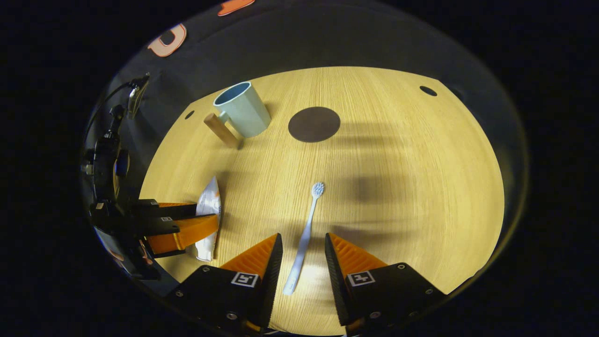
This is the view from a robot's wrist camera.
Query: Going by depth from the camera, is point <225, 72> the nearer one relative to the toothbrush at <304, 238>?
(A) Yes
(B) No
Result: (B)
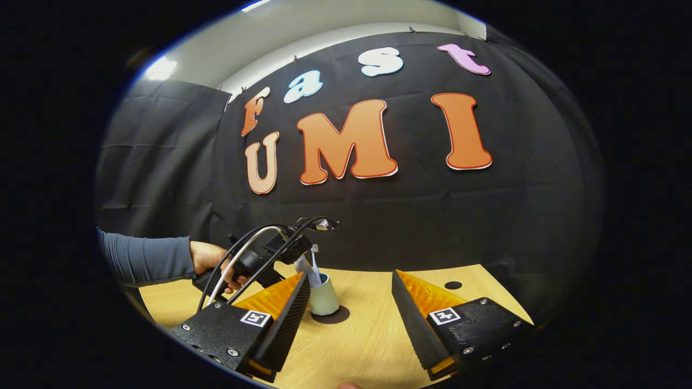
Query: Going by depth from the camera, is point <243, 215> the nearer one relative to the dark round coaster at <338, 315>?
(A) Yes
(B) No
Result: (B)
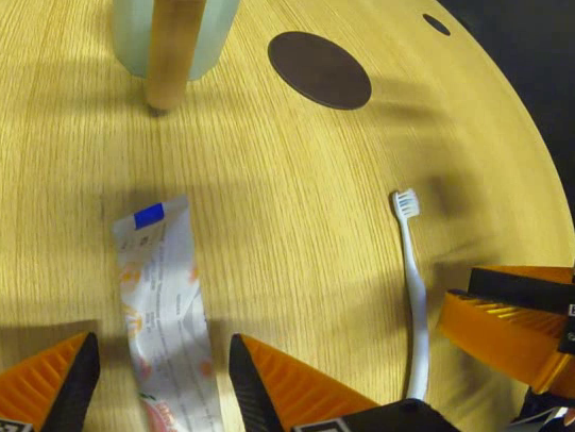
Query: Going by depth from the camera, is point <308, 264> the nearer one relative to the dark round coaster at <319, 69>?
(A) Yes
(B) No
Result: (A)
